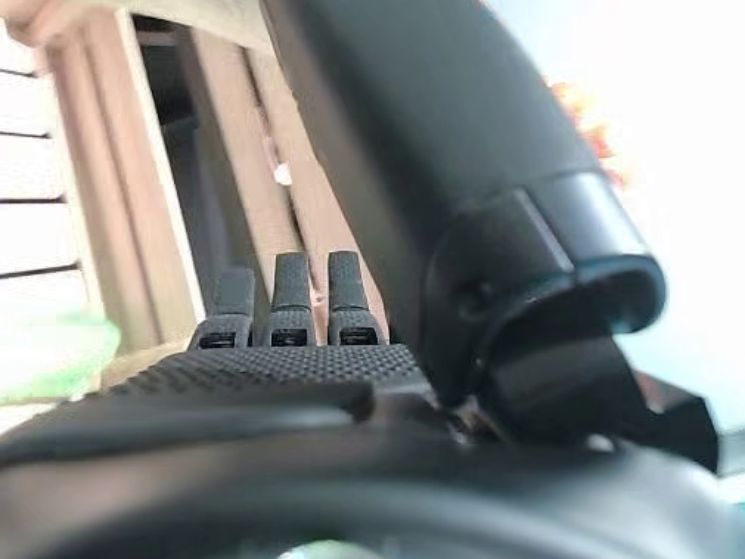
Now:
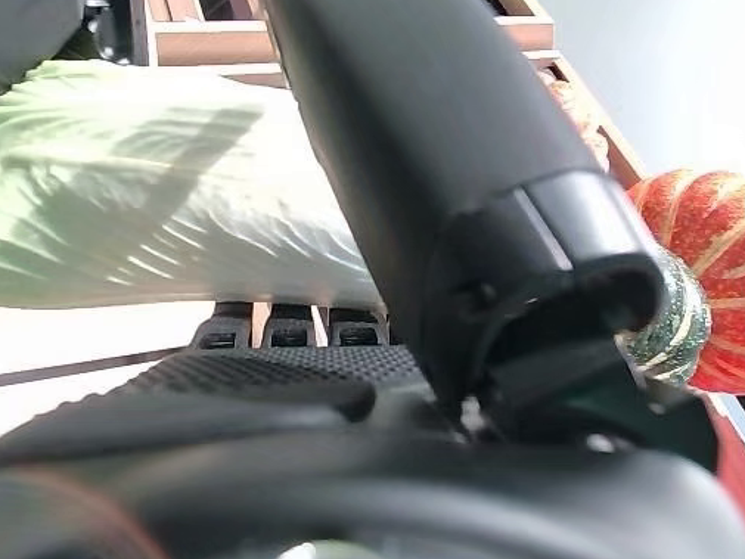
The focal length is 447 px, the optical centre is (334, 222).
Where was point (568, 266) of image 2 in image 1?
on the gripper
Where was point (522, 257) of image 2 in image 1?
on the gripper
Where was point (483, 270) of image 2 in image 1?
on the gripper
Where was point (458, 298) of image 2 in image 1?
on the gripper
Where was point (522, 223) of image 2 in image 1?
on the gripper
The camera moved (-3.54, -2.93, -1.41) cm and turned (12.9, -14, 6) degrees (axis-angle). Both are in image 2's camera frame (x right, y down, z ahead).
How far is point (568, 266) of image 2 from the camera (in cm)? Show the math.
Same point in image 1: it moves with the camera, so can't triangulate
Depth by eye ≈ 4.9 cm
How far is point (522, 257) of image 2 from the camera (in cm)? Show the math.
Same point in image 1: it moves with the camera, so can't triangulate
Depth by eye ≈ 5.0 cm
